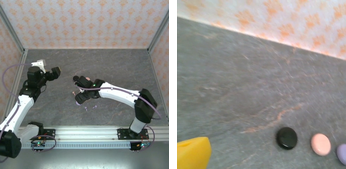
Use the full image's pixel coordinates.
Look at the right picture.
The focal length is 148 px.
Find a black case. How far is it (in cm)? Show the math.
Pixel: (286, 137)
Opposite edges: (286, 127), (286, 149)
Apparent size = 149 − 127 = 22 px
Physical size ≈ 4.6 cm
Depth = focal length × physical size ÷ apparent size = 148 × 4.6 ÷ 22 = 30.9 cm
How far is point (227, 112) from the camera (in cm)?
31.1
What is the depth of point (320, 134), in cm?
35.6
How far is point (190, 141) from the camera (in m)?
0.082
